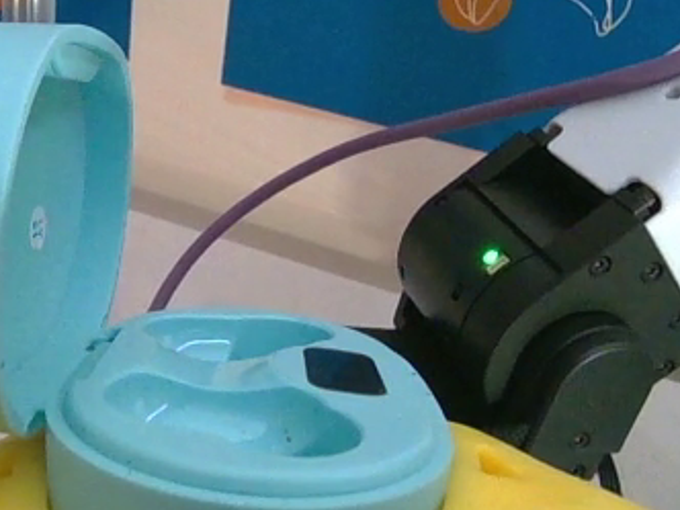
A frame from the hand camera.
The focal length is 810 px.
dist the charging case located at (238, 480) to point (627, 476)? 57.5 cm
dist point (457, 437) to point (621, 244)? 15.2 cm
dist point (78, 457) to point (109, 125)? 4.5 cm
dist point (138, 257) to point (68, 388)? 67.6 cm
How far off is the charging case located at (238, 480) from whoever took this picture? 6.5 cm
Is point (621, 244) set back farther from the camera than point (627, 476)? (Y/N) N
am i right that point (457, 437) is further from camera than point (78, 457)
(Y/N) Y
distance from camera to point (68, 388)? 7.7 cm
